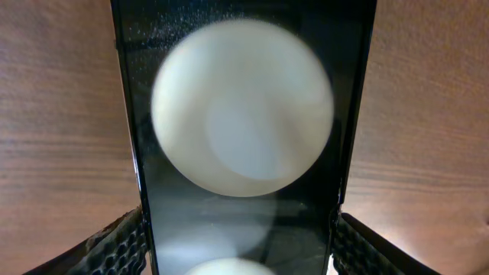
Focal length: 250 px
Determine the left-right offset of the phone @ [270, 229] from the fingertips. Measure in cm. 1.1 centimeters to the right, approximately.
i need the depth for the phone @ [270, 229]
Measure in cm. The depth is 9.1 centimeters.
